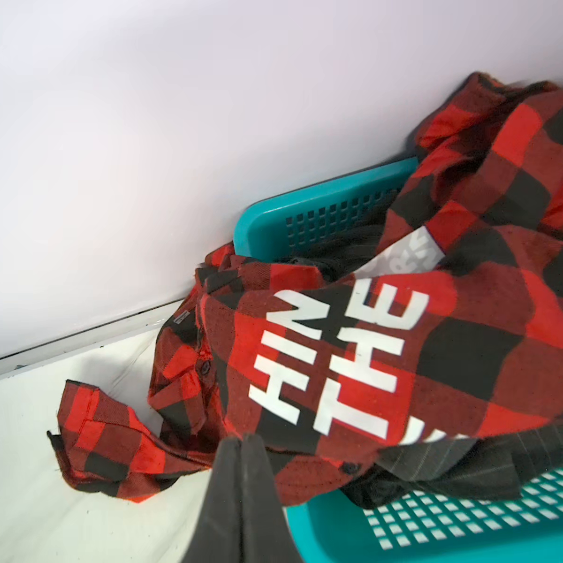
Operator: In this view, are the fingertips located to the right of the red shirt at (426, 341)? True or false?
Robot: False.
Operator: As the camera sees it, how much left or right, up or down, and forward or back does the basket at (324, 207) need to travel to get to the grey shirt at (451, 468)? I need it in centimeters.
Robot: right: 6.0, down: 17.7 and back: 8.4
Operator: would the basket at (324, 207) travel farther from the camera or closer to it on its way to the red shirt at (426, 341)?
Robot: closer
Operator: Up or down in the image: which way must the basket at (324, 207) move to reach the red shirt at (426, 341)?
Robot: down
